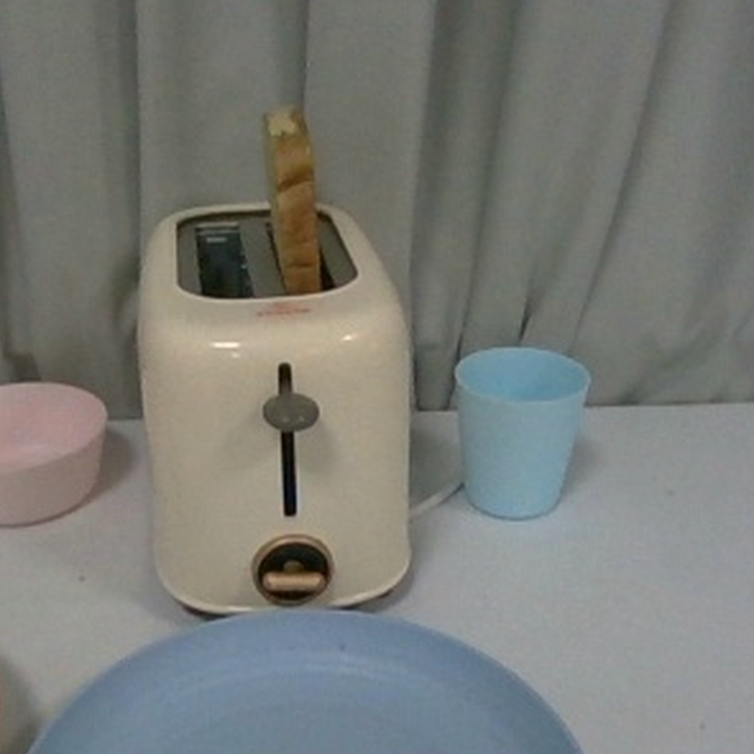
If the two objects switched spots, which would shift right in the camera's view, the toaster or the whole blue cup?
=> The toaster.
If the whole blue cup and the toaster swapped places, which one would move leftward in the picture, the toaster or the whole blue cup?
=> The whole blue cup.
